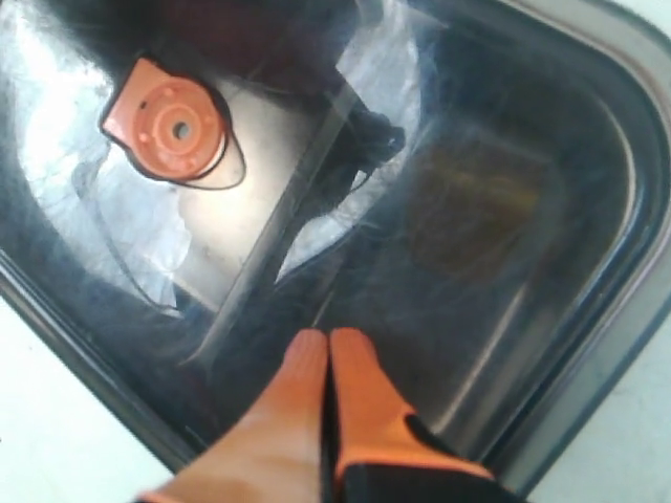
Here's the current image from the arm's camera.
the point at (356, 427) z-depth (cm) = 7.7
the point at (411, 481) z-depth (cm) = 6.3
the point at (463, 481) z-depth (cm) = 6.3
